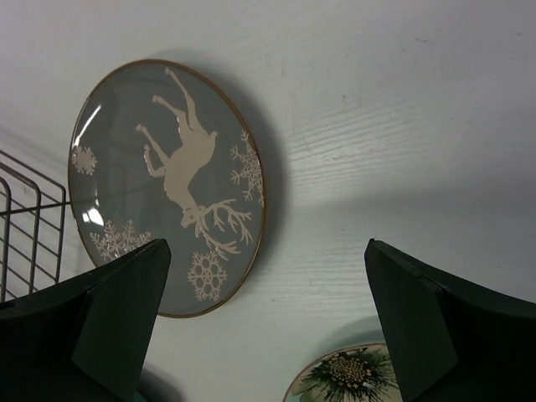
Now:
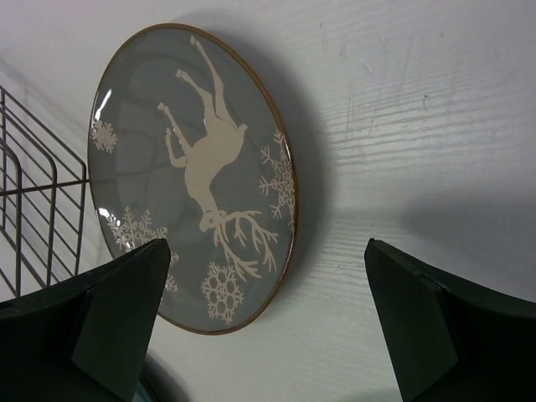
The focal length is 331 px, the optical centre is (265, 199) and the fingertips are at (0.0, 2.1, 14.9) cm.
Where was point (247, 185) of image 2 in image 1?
[220, 179]
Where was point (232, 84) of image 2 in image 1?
[201, 103]
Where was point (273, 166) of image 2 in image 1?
[241, 159]
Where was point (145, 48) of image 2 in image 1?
[122, 81]
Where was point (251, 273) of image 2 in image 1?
[231, 251]
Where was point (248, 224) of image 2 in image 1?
[224, 211]
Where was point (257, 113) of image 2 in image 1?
[224, 121]
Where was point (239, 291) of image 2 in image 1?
[223, 270]
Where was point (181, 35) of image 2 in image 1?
[156, 68]
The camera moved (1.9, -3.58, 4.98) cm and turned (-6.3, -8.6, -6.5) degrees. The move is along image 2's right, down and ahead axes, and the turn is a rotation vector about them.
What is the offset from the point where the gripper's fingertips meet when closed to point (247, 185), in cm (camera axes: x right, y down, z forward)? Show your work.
Same point in image 1: (220, 179)
Lens distortion: small
With the camera's turn undone = (220, 179) rotated by (6.3, 8.6, 6.5) degrees = (274, 140)
Disparity in y = 140 - 185 = -45 px
Pixels from centre = 140 - 199 = -59 px
Depth = (focal length * move down - pixels from centre * move ahead) / disparity = (331 * (-3.58) - (-59) * 4.98) / (-45) = (-1184.98 - (-293.82)) / (-45) = -891.16 / (-45) = 19.8 cm
Right of the camera = (x - centre x) * depth / focal length = (247 - 265) * 19.8 / 331 = -1.1 cm
Down from the camera = (y - centre y) * depth / focal length = (185 - 199) * 19.8 / 331 = -0.8 cm
From the fingertips = (right, down, depth) - fingertips = (-1.1, -0.8, 19.8) - (0.0, 2.1, 14.9) = (-1.1, -2.9, 4.9) cm
Is that point where the fingertips would close? no
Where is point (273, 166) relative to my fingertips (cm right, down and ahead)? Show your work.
Same point in image 1: (241, 159)
Lens distortion: small
With the camera's turn undone = (241, 159) rotated by (6.3, 8.6, 6.5) degrees = (298, 122)
Disparity in y = 122 - 166 = -44 px
Pixels from centre = 122 - 199 = -77 px
Depth = (focal length * move down - pixels from centre * move ahead) / disparity = (331 * (-3.58) - (-77) * 4.98) / (-44) = (-1184.98 - (-383.46)) / (-44) = -801.52 / (-44) = 18.2 cm
Right of the camera = (x - centre x) * depth / focal length = (273 - 265) * 18.2 / 331 = 0.4 cm
Down from the camera = (y - centre y) * depth / focal length = (166 - 199) * 18.2 / 331 = -1.8 cm
From the fingertips = (right, down, depth) - fingertips = (0.4, -1.8, 18.2) - (0.0, 2.1, 14.9) = (0.4, -3.9, 3.3) cm
Is that point where the fingertips would close? no
